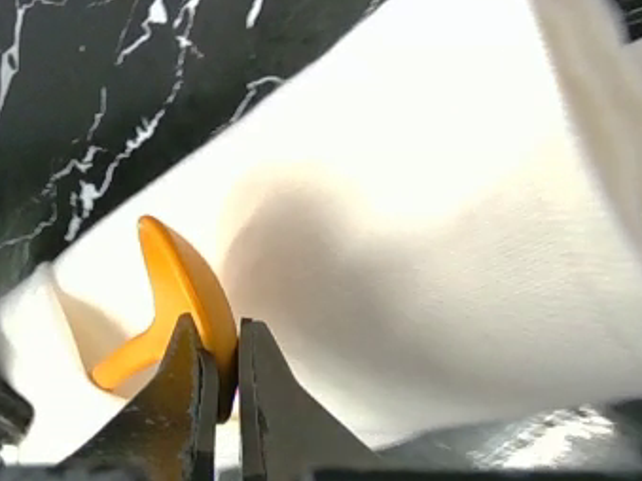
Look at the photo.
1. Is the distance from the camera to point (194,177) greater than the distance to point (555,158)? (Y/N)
Y.
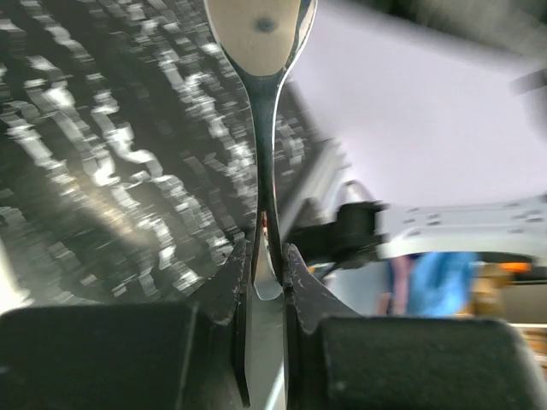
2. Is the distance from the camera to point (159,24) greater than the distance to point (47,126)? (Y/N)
Y.
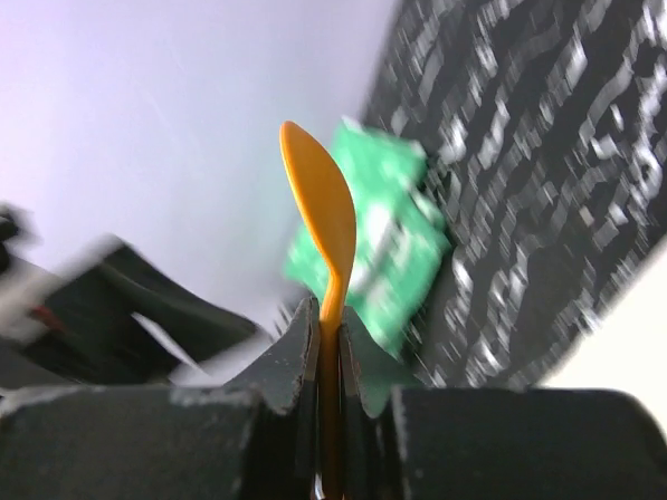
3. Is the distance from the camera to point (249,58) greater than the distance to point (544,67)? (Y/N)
Y.
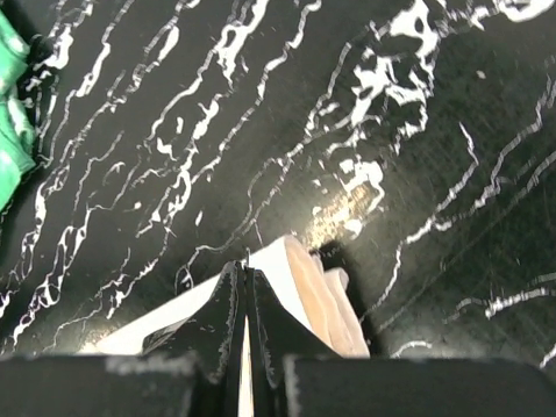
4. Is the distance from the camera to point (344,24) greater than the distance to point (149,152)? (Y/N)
N.
